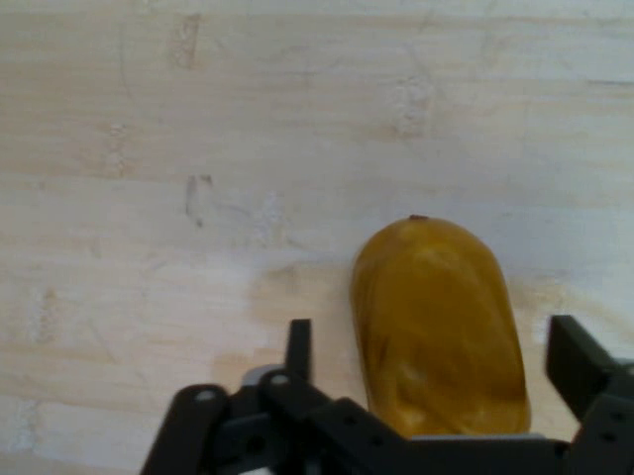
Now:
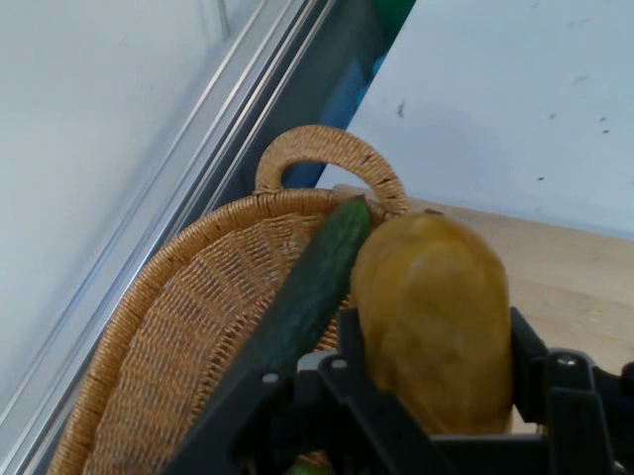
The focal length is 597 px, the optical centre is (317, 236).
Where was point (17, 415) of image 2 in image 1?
out of view
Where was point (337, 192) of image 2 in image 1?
out of view
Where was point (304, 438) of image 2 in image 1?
moved
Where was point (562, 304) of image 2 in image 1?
out of view
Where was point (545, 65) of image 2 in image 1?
out of view
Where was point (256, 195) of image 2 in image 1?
out of view
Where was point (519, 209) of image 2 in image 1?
out of view
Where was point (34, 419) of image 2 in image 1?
out of view
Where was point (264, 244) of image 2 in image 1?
out of view
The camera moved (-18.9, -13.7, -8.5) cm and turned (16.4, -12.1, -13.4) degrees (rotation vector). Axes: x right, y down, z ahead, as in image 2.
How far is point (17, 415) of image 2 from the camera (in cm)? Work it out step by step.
Same point in image 1: out of view, so can't triangulate
Estimated depth ≈ 52.1 cm
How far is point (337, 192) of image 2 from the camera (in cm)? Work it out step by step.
Same point in image 1: out of view, so can't triangulate
Estimated depth ≈ 40.2 cm
